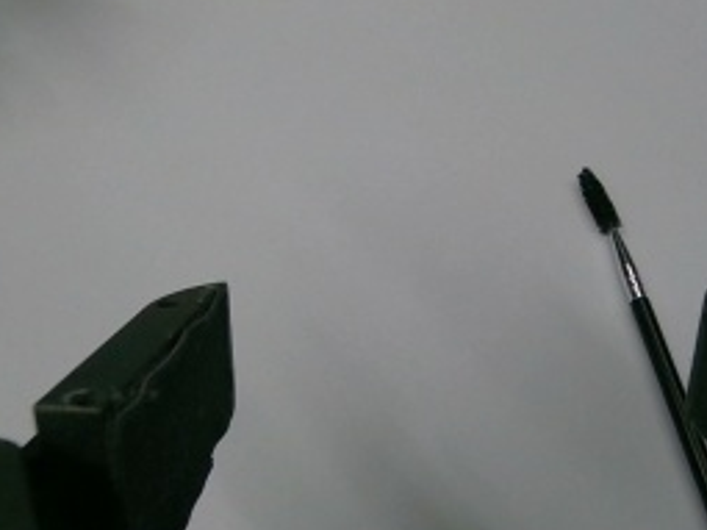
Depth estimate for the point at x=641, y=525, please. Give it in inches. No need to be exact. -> About 6 in.
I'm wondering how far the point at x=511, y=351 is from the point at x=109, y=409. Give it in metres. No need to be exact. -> Around 0.13 m.
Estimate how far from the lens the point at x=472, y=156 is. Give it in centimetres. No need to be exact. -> Estimated at 22 cm.
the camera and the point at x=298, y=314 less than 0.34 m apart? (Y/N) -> Y
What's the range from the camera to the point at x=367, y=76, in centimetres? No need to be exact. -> Roughly 26 cm from the viewpoint.
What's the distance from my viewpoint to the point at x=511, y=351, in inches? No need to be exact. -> Estimated at 7 in.
